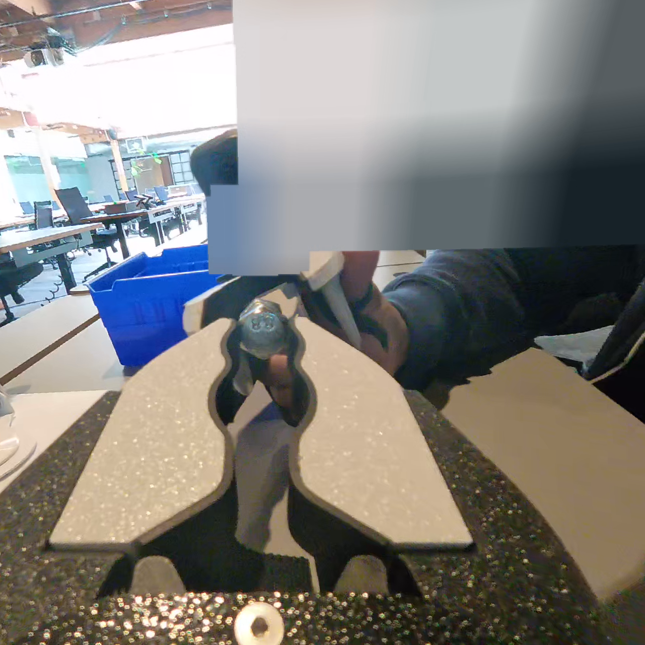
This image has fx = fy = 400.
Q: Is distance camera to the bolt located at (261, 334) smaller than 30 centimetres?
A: yes
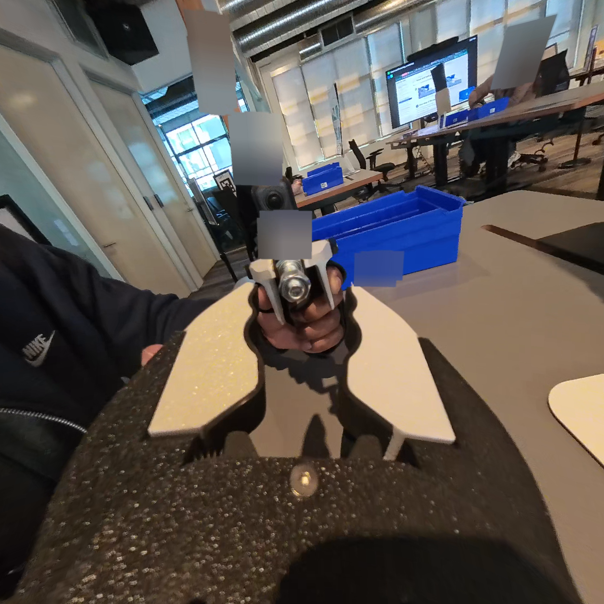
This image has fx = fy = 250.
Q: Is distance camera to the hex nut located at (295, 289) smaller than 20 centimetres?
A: yes
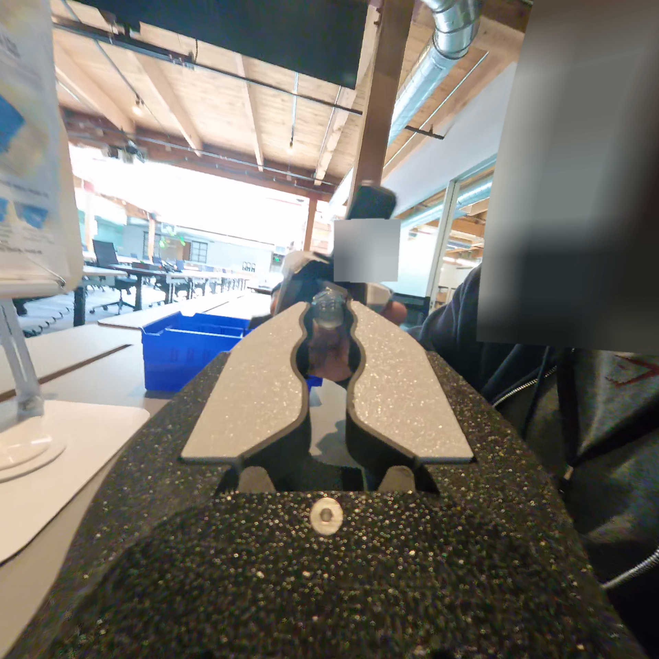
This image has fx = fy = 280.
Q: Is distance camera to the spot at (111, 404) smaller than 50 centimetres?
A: yes
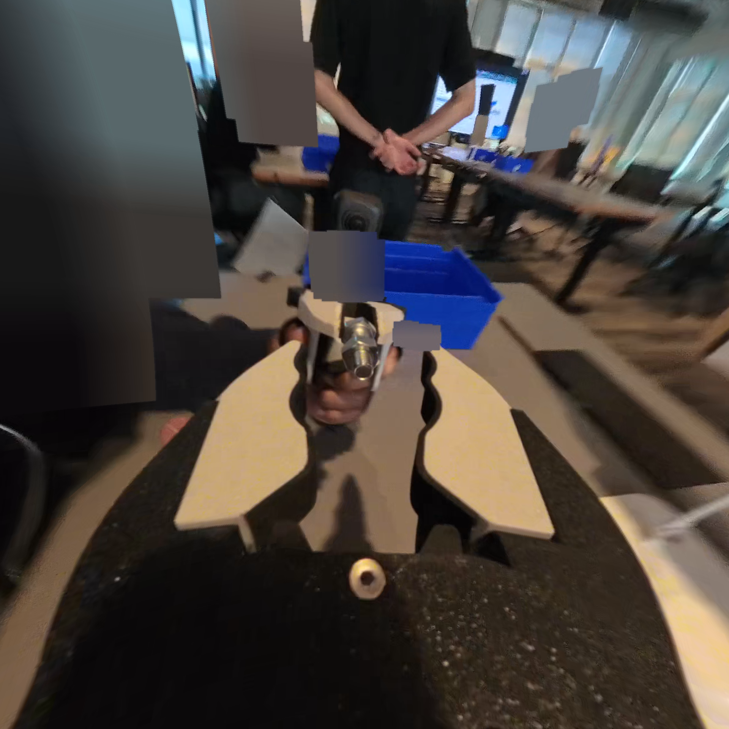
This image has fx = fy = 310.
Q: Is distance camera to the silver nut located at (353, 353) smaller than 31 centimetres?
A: yes
